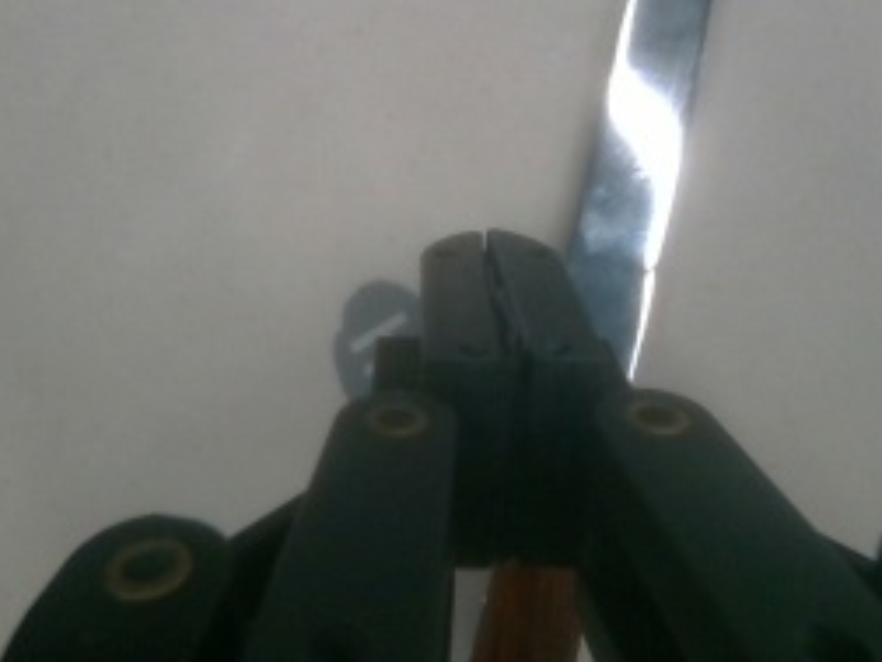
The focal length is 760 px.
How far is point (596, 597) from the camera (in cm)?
7.0
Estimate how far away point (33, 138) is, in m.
0.14
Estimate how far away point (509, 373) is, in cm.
7.5
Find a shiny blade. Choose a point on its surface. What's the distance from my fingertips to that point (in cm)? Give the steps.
Where the fingertips would meet: pixel (475, 285), depth ≈ 11.2 cm
Shiny blade: pixel (649, 82), depth ≈ 13.3 cm
Ahead = object depth - fingertip depth = 13.3 - 11.2 = 2.1 cm
Right of the fingertips ≈ 3.2 cm
Down from the fingertips ≈ -3.4 cm
Distance = √(ahead² + right² + down²) = √(2.1² + 3.2² + (-3.4)²) = 5.1 cm
